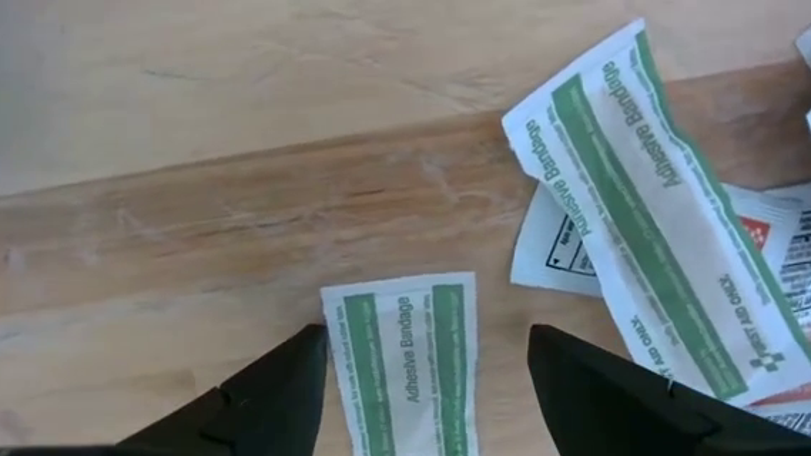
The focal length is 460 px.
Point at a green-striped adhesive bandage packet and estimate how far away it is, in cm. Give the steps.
Location: (401, 321)
Edges: (343, 398), (474, 392)
Size in pixels = √((474 − 343)² + (398 − 392)²) = 131 px
True size ≈ 2.9 cm
Distance from the camera = focal length × true size / size in pixels = 460 × 2.9 / 131 = 10.2 cm
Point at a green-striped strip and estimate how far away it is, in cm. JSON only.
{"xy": [359, 304], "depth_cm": 9.3}
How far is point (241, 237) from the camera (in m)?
0.09
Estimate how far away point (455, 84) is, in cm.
7.9
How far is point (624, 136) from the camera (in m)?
0.08
